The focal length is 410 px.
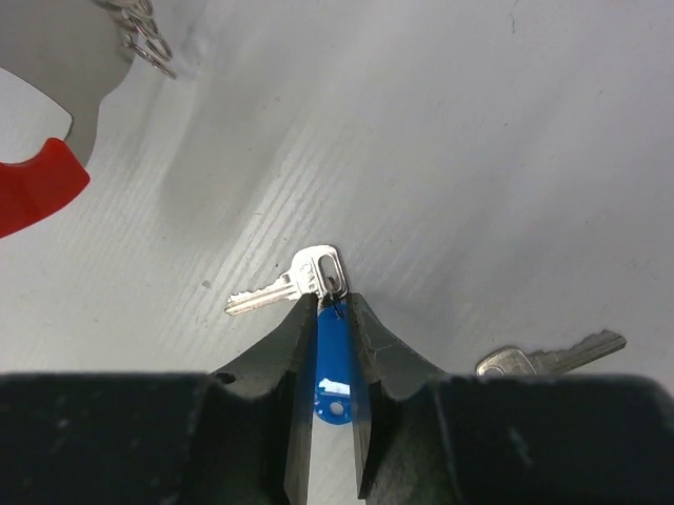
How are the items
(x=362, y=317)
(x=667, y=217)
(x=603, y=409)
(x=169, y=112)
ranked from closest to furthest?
(x=603, y=409) → (x=362, y=317) → (x=667, y=217) → (x=169, y=112)

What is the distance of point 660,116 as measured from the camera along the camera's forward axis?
0.463 ft

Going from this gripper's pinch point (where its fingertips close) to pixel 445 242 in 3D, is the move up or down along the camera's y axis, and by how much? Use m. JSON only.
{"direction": "up", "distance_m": 0.021}

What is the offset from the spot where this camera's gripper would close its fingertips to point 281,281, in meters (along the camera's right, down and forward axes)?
(-0.020, -0.006, 0.016)

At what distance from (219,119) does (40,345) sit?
131 millimetres

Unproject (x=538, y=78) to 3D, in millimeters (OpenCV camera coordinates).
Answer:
(73, -63, 147)

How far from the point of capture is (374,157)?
15.7cm

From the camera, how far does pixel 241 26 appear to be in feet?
0.536

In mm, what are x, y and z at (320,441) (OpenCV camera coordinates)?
(-7, 76, 165)

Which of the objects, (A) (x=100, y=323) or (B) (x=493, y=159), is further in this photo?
(A) (x=100, y=323)

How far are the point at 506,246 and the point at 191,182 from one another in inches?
4.99

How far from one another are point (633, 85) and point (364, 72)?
0.310 feet

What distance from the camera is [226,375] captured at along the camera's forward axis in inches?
2.95

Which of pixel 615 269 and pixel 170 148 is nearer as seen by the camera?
pixel 615 269

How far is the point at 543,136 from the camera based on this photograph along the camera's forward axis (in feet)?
0.483

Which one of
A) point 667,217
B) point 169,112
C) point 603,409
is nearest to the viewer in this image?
point 603,409

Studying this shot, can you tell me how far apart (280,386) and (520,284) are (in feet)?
0.375

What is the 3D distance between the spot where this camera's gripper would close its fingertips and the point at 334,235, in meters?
0.027

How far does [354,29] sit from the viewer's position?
15.7 cm

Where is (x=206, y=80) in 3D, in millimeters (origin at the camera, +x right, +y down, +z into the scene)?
(-53, -71, 167)

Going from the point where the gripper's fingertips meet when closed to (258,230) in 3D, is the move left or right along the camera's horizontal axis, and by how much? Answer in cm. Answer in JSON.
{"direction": "left", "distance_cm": 3.0}

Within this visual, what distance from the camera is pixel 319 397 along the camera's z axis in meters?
0.159

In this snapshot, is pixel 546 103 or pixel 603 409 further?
pixel 546 103

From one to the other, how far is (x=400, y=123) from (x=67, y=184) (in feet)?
0.383

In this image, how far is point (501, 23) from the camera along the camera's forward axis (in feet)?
0.486

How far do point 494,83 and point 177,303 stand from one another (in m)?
0.152

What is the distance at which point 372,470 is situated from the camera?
0.211ft
